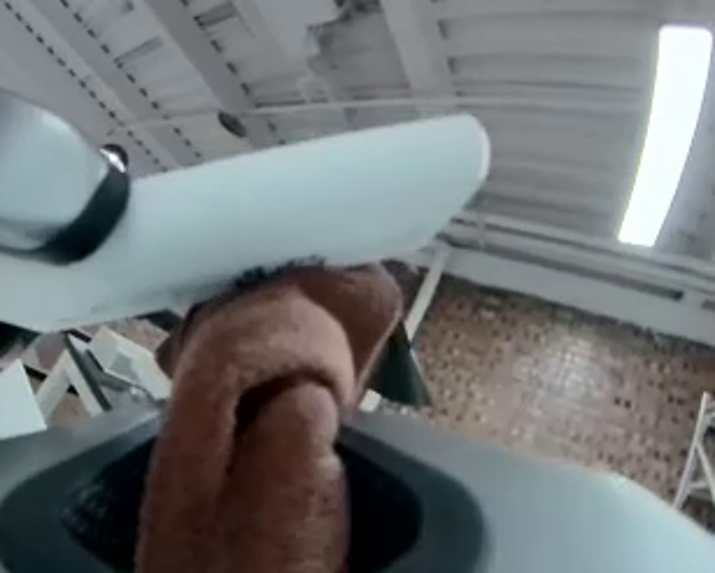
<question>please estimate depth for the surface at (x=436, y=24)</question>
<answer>roughly 1.69 metres</answer>
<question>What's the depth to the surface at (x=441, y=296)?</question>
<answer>roughly 2.93 metres</answer>
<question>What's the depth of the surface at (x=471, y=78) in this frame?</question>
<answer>roughly 1.98 metres</answer>
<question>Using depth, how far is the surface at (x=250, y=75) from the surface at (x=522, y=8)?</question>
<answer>roughly 2.23 metres</answer>
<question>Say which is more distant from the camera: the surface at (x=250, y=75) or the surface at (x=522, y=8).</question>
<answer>the surface at (x=250, y=75)</answer>
